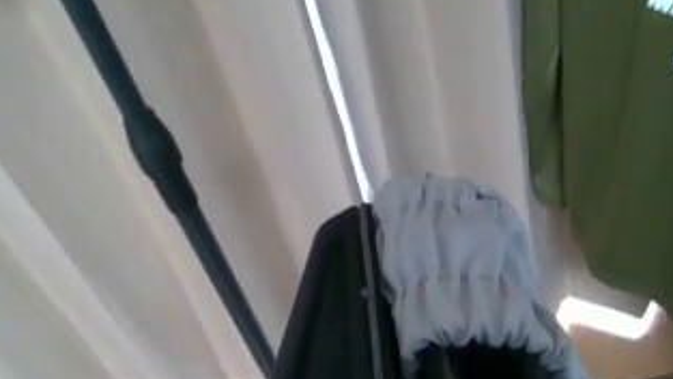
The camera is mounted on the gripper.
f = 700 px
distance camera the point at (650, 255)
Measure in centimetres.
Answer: 81.7 cm
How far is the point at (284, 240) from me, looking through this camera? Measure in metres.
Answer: 1.028 m
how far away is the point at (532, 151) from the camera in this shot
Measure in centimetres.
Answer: 94.4 cm
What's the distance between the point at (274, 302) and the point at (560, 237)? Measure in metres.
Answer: 0.460 m
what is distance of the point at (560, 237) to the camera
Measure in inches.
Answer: 43.1 in
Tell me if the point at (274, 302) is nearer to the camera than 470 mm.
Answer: no
